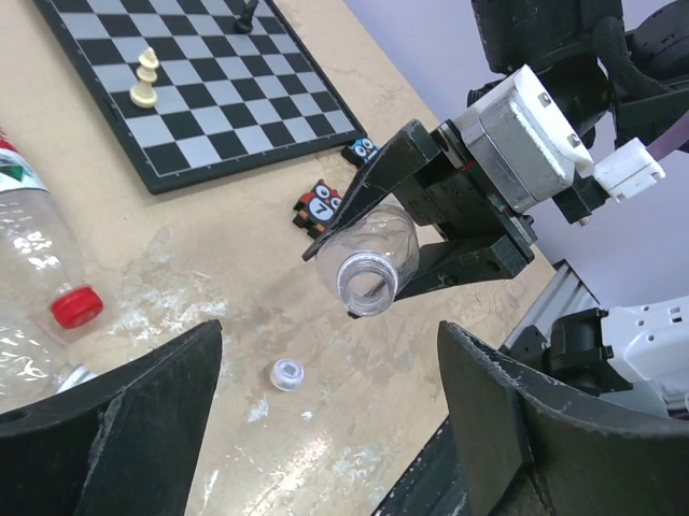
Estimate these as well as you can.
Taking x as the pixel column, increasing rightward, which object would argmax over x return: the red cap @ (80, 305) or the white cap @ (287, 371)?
the white cap
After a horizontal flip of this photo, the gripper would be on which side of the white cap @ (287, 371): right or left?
left
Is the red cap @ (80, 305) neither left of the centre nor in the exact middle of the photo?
no
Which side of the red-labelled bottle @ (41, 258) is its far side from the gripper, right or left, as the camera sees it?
left
